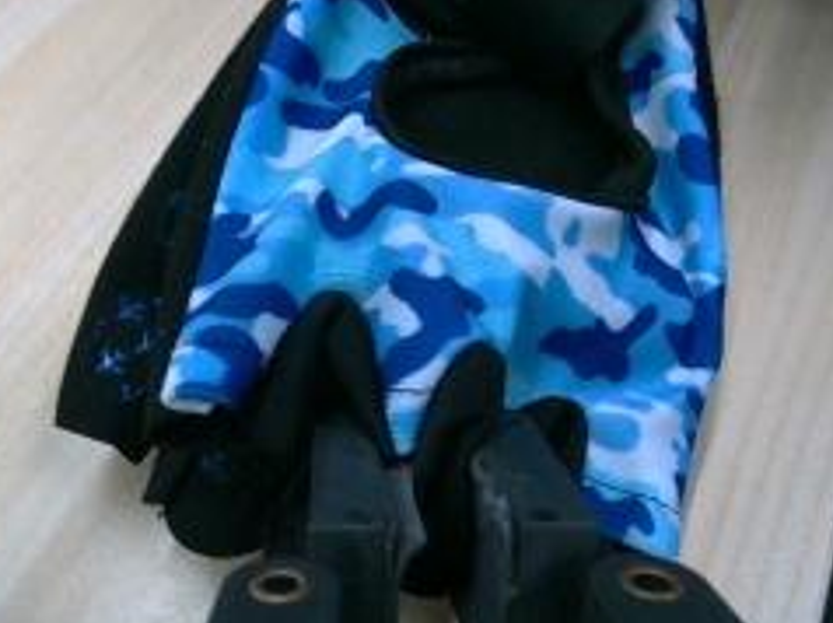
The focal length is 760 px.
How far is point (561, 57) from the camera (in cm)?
10.4
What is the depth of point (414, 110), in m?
0.102
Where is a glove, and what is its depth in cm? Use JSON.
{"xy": [435, 260], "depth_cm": 8.7}
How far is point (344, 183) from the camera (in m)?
0.091
